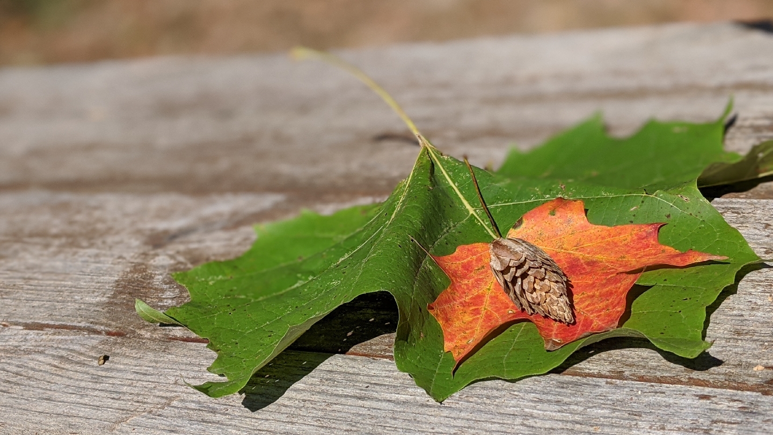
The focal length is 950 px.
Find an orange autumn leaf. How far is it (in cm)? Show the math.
Position in the image: (574, 254)
Opposite edges: (430, 312), (722, 256)
Apparent size = sqrt((722 - 430)**2 + (312 - 256)**2) = 297 px
True size ~ 6.2 cm
Distance from the camera = focal length * true size / apparent size = 950 * 6.2 / 297 = 19.8 cm
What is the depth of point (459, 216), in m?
0.21
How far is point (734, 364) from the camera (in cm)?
18.9
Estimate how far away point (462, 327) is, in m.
0.20
